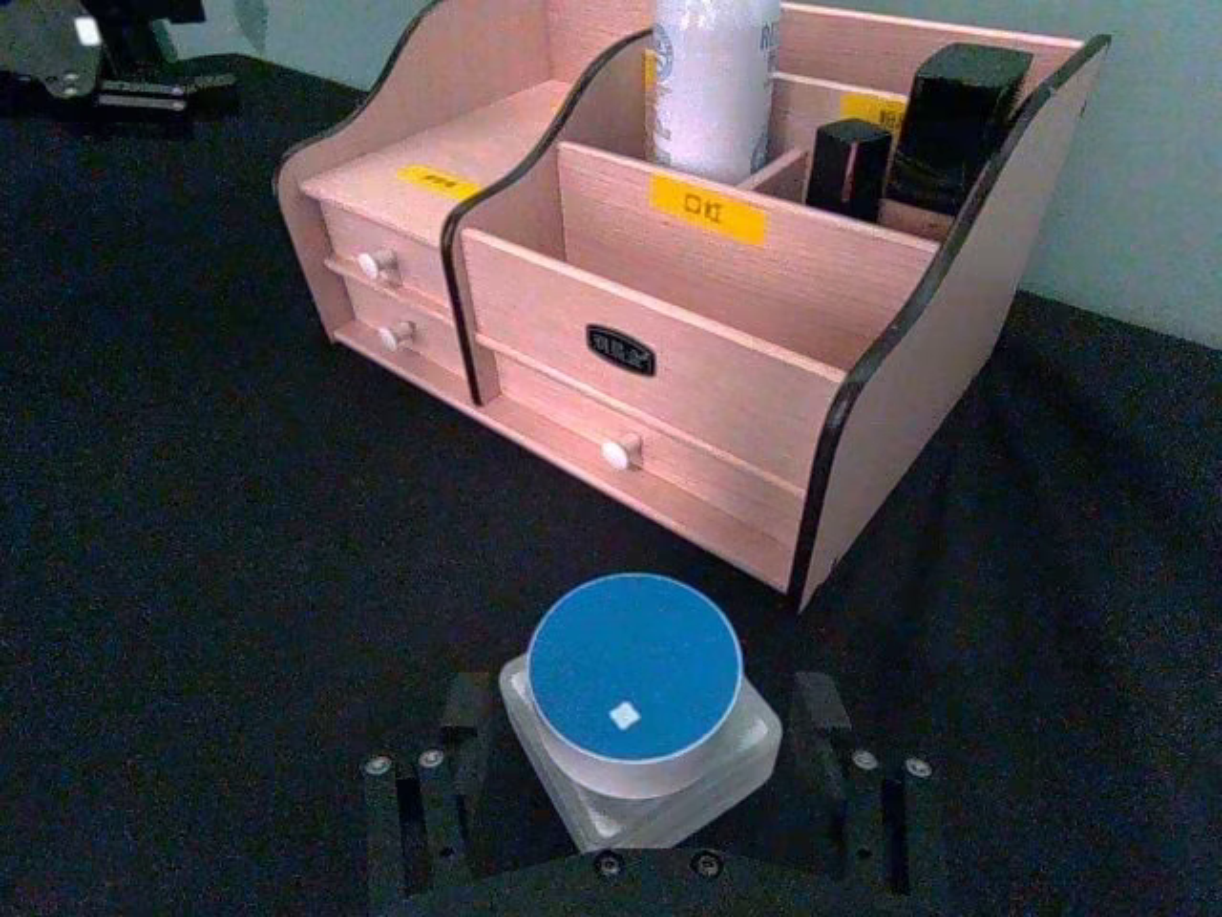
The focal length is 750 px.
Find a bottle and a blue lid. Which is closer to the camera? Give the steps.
Bottle: pixel (715, 46), depth ≈ 25.4 cm
Blue lid: pixel (634, 663), depth ≈ 18.4 cm
Compare the depths: 18.4 < 25.4
Answer: blue lid
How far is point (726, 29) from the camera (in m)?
0.25
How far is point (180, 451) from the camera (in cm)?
33.6
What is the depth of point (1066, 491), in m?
0.29
